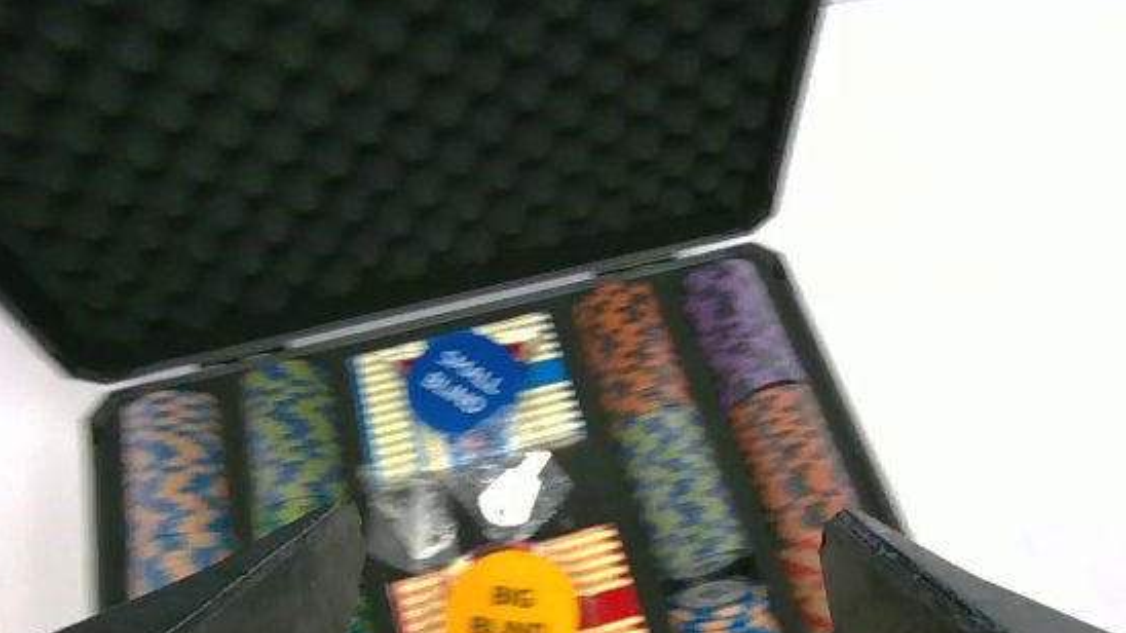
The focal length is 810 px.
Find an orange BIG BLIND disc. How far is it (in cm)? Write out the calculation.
Position in the image: (514, 605)
Endpoints: (446, 616), (578, 616)
Apparent size = 578 - 446 = 132 px
True size ≈ 4.9 cm
Depth = focal length × true size / apparent size = 810 × 4.9 / 132 = 30.1 cm
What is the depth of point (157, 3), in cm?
25.3
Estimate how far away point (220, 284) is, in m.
0.352
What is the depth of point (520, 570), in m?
0.306
